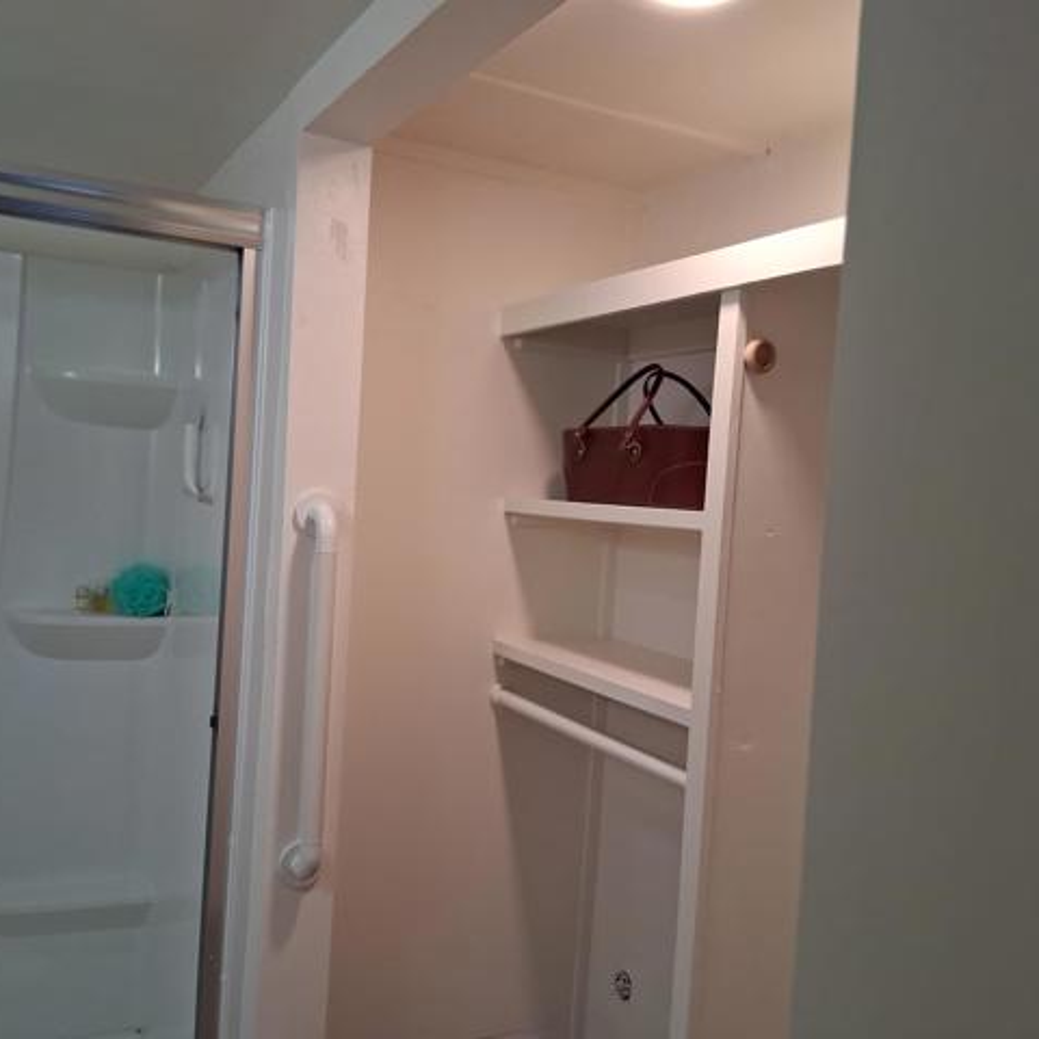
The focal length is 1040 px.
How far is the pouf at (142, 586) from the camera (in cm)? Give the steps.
Edges: (106, 590), (171, 590)
True span ≈ 15.2 cm
Span in the image = 171 − 106 = 65 px
Depth = focal length × true span / span in the image = 1040 × 15.2 / 65 = 243.2 cm
